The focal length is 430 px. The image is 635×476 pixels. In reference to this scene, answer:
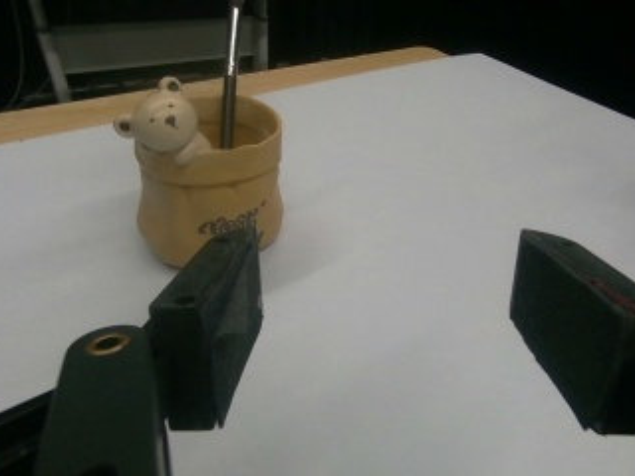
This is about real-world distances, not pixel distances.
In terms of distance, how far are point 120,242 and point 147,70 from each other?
1.945 meters

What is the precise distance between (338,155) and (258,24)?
59.39 inches

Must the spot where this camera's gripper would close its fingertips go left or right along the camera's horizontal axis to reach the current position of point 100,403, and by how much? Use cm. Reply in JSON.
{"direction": "left", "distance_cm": 4.5}

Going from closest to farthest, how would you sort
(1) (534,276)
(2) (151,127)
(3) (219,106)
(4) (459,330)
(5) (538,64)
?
(1) (534,276) → (2) (151,127) → (4) (459,330) → (3) (219,106) → (5) (538,64)

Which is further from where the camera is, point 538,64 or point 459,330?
point 538,64

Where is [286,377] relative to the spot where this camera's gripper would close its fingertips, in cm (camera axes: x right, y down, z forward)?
(-3.2, 6.0, 9.7)

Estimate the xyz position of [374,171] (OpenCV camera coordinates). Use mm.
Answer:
(47, -55, 357)

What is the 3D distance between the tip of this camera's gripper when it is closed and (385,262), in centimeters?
16.5

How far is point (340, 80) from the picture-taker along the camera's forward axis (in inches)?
19.66

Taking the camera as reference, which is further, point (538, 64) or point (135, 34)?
point (135, 34)

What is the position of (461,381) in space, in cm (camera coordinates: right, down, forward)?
(7.3, 7.3, 21.4)

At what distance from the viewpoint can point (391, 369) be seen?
217mm

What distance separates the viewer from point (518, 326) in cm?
9.4

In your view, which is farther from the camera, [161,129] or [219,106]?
[219,106]

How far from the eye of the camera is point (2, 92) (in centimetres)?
167.1

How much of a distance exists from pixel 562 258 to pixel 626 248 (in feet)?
0.953

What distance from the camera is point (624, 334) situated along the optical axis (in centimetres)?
6.4

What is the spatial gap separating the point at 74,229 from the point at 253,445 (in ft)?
0.596

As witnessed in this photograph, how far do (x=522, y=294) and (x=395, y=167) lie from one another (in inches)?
11.11

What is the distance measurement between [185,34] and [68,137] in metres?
1.424

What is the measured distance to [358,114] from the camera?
17.14 inches

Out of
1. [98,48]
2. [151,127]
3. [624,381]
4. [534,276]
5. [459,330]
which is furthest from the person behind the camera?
[98,48]

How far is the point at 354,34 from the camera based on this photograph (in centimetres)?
224.9

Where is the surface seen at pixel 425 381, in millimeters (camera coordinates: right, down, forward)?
(54, 72, 213)

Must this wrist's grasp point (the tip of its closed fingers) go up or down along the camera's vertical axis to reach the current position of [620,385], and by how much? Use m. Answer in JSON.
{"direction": "down", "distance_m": 0.016}

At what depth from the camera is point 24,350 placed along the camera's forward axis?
8.32 inches

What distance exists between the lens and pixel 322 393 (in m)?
0.205
